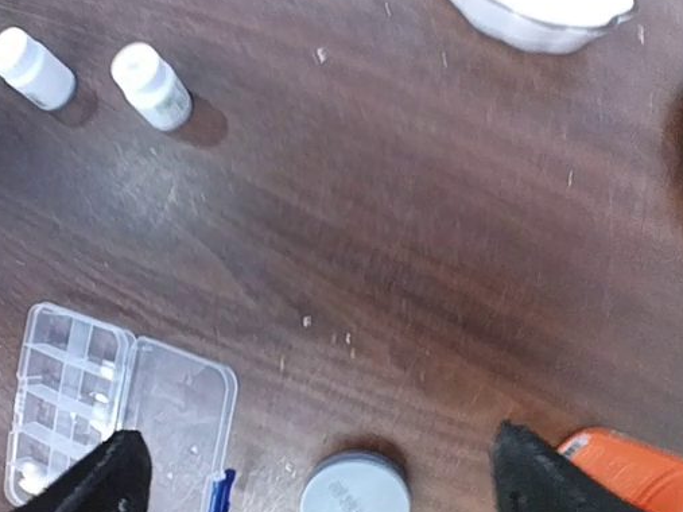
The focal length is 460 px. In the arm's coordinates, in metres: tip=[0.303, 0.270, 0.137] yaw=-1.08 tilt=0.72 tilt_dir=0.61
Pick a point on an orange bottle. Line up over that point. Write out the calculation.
Orange bottle: pixel (659, 491)
Where the gripper would land: (346, 401)
Error right in the image ≈ 0.114 m
Error up in the image ≈ -0.036 m
Image right, in the arm's axes = (cos(yaw), sin(yaw)) = (cos(-1.08), sin(-1.08)) = (0.471, -0.882)
Image up, in the arm's axes = (-sin(yaw), cos(yaw)) = (0.882, 0.471)
Move = error right · image right + error up · image up = 0.114 · (0.471, -0.882) + (-0.036) · (0.882, 0.471) = (0.022, -0.118) m
Goal = tip + move = (0.303, 0.270) + (0.022, -0.118) = (0.325, 0.152) m
Length of the move = √(0.022² + (-0.118)²) = 0.120 m
Lined up before moving (within 0.02 m)? 0.120 ≥ 0.02, so no
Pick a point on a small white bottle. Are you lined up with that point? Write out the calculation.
Small white bottle: pixel (30, 69)
Where the gripper would land: (346, 401)
Error right in the image ≈ -0.181 m
Error up in the image ≈ 0.179 m
Image right, in the arm's axes = (cos(yaw), sin(yaw)) = (cos(-1.08), sin(-1.08)) = (0.471, -0.882)
Image up, in the arm's axes = (-sin(yaw), cos(yaw)) = (0.882, 0.471)
Move = error right · image right + error up · image up = -0.181 · (0.471, -0.882) + 0.179 · (0.882, 0.471) = (0.073, 0.244) m
Goal = tip + move = (0.303, 0.270) + (0.073, 0.244) = (0.376, 0.514) m
Length of the move = √(0.073² + 0.244²) = 0.255 m
Lined up (within 0.02 m)? 0.255 ≥ 0.02, so no
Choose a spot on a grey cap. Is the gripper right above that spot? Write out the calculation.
Grey cap: pixel (356, 500)
Where the gripper would land: (346, 401)
Error right in the image ≈ 0.005 m
Error up in the image ≈ -0.047 m
Image right, in the arm's axes = (cos(yaw), sin(yaw)) = (cos(-1.08), sin(-1.08)) = (0.471, -0.882)
Image up, in the arm's axes = (-sin(yaw), cos(yaw)) = (0.882, 0.471)
Move = error right · image right + error up · image up = 0.005 · (0.471, -0.882) + (-0.047) · (0.882, 0.471) = (-0.039, -0.027) m
Goal = tip + move = (0.303, 0.270) + (-0.039, -0.027) = (0.264, 0.243) m
Length of the move = √((-0.039)² + (-0.027)²) = 0.047 m
Lined up (within 0.02 m)? 0.047 ≥ 0.02, so no
